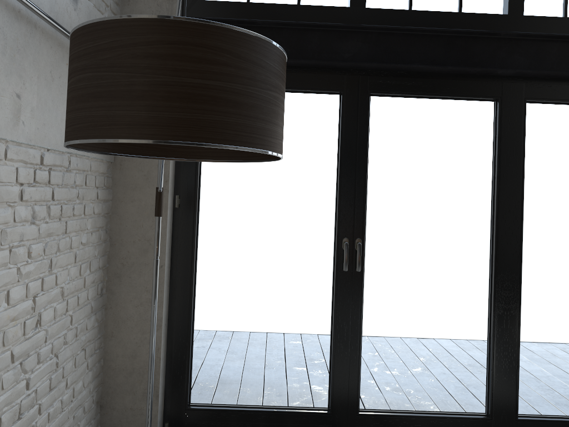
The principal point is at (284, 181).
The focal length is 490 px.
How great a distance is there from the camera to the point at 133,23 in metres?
1.04

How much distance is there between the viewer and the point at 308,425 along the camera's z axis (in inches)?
121

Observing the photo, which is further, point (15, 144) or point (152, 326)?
point (152, 326)

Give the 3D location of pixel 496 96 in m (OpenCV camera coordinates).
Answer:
(1.36, -0.54, 3.15)

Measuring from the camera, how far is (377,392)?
13.1 ft

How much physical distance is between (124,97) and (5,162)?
3.34ft

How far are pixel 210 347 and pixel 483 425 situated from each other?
9.04ft

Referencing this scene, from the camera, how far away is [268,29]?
3093mm

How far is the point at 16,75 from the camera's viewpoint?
72.1 inches

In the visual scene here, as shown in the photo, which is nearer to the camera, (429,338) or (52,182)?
(52,182)

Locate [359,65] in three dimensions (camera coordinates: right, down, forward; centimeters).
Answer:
(47, -72, 307)

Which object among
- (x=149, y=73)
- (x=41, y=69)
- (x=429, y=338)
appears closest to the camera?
(x=149, y=73)

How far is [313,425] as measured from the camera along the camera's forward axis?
3068 millimetres

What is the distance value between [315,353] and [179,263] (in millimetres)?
2409

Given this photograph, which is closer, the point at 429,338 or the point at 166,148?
the point at 166,148

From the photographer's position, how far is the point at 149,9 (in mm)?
2991

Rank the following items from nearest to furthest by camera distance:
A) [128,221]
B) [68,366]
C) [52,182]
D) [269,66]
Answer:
[269,66] → [52,182] → [68,366] → [128,221]

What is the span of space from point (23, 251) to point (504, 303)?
274cm

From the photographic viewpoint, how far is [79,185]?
245 centimetres

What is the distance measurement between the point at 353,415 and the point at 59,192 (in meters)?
2.20

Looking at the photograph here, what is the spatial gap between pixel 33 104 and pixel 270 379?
3.11m

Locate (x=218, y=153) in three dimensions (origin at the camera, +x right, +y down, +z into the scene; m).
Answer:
(-0.21, -0.09, 1.57)

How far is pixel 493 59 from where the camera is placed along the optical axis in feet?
10.2
